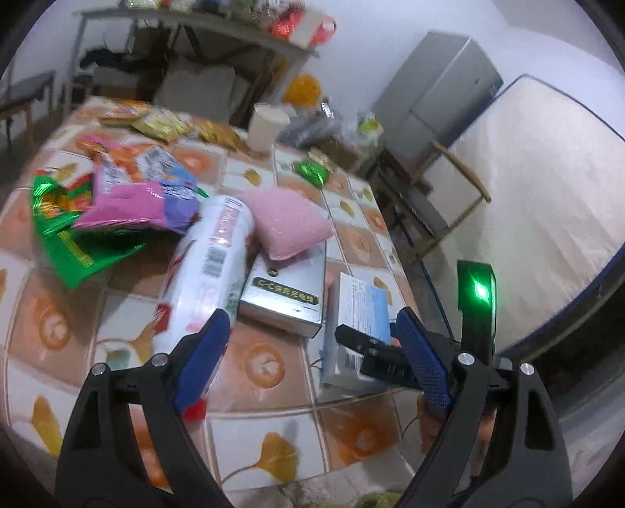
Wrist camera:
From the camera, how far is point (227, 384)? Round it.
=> about 17cm
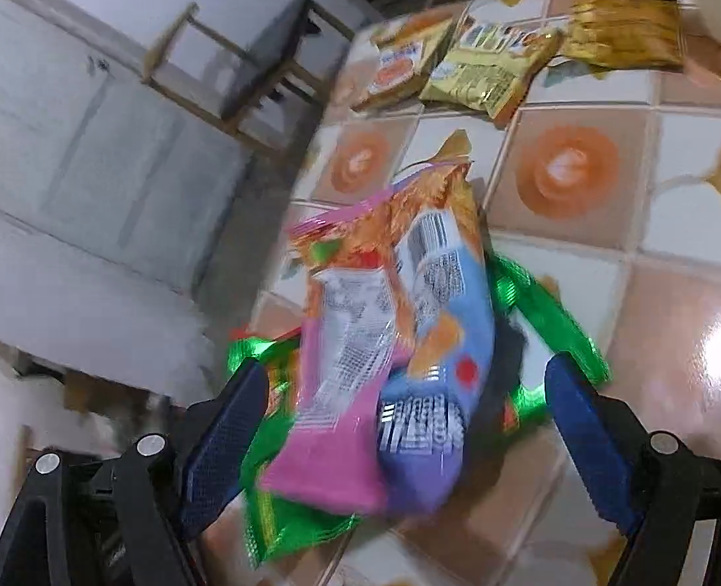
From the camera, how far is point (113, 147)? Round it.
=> about 143cm
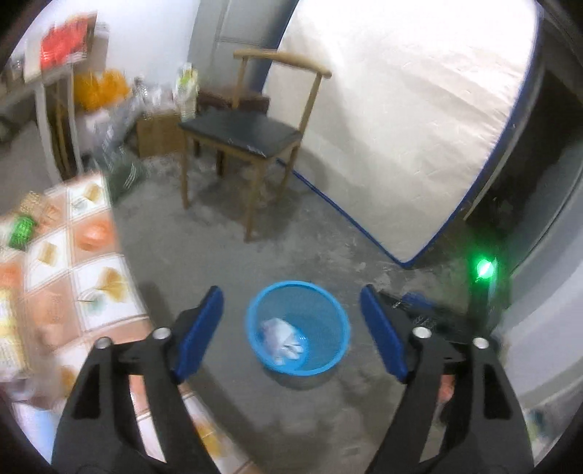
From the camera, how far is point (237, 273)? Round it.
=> about 81cm
